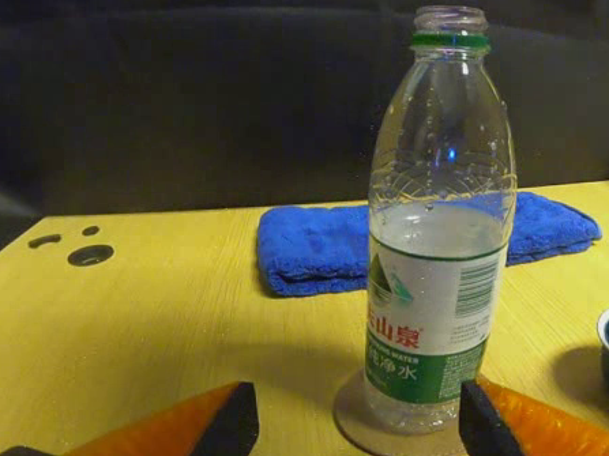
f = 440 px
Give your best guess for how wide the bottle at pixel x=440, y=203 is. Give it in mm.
Just about 56 mm.
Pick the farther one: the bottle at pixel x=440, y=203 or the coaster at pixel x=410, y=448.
The coaster, it's more distant.
